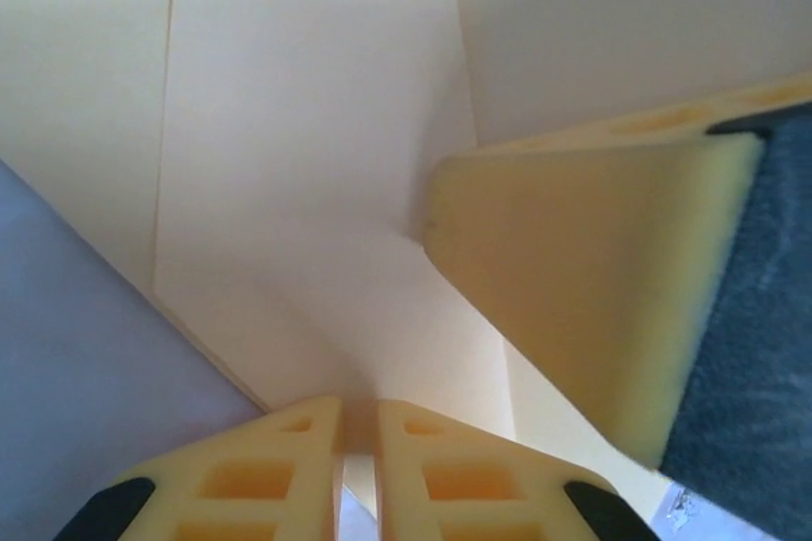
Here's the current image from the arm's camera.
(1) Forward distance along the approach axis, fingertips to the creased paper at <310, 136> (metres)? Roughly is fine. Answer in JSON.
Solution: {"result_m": 0.01}
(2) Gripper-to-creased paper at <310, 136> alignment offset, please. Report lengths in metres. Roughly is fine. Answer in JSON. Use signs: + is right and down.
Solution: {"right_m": -0.01, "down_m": -0.05}
